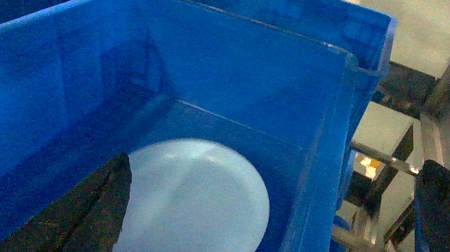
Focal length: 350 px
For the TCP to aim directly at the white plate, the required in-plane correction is 6.0 cm to the left and 23.7 cm down.
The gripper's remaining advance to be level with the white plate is 16.7 cm.
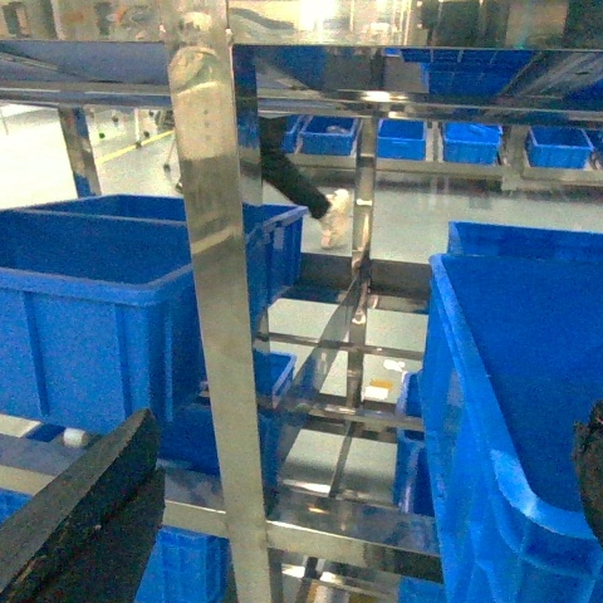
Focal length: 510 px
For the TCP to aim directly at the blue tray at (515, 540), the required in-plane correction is 8.3 cm to the right and 15.0 cm down.
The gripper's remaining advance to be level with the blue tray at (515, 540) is 8.0 cm.
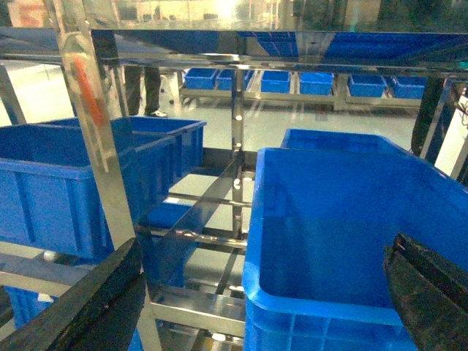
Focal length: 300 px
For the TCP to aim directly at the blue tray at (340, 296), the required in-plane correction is 15.0 cm to the right and 32.2 cm down.
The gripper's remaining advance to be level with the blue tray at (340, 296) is 23.3 cm.
